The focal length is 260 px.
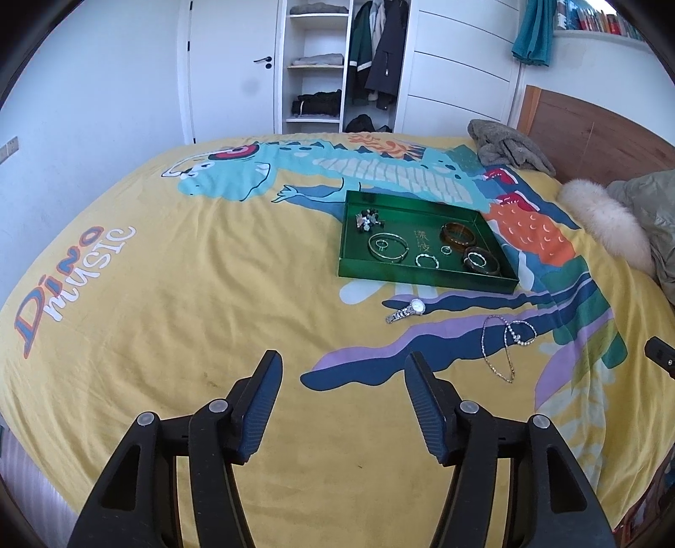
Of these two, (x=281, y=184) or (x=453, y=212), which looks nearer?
(x=453, y=212)

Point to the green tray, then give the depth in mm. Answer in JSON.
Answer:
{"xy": [425, 281], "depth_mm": 374}

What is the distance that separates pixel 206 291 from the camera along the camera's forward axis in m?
0.335

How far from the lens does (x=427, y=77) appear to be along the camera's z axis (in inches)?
42.30

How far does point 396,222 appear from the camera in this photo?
1.608 feet

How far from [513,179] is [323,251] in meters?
0.672

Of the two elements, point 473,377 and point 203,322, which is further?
point 203,322

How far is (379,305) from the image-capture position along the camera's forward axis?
0.343 metres

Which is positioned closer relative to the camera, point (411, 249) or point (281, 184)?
point (411, 249)

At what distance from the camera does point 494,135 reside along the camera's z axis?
69.4 centimetres

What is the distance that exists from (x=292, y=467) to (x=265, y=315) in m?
0.189

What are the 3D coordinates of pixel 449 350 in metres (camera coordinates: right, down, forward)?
(0.134, 0.080, 0.303)

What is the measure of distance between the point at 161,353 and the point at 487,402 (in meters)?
0.402

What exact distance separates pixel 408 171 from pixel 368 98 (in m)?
1.115

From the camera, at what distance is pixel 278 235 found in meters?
0.433

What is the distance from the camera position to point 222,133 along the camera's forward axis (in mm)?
1860

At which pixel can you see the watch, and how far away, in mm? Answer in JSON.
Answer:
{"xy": [406, 311], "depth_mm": 337}

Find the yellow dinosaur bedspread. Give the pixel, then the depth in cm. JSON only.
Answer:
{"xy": [169, 295], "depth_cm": 32.3}

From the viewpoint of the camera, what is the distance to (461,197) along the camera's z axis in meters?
0.607

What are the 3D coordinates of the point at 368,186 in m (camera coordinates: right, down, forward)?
(0.061, -0.242, 0.587)
